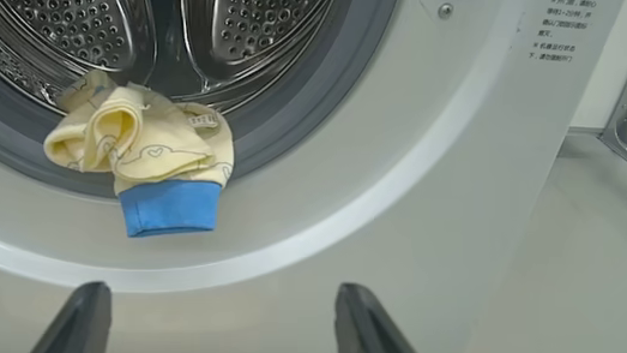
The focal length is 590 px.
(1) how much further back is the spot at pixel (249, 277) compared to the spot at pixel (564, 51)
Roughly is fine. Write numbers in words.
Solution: Six centimetres.
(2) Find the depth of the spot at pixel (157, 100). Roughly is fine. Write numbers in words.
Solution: Forty-three centimetres.
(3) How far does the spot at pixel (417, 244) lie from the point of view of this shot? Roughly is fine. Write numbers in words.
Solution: Forty-five centimetres.
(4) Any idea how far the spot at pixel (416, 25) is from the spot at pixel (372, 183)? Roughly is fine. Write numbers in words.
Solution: Eleven centimetres.
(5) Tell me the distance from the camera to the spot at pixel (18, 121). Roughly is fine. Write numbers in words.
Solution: Thirty-nine centimetres.
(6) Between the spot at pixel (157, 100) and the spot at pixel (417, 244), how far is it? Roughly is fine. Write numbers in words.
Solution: Twenty-two centimetres.
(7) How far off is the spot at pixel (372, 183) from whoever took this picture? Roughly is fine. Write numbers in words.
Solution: Forty-four centimetres.
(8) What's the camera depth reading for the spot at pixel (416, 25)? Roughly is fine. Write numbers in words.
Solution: Thirty-eight centimetres.
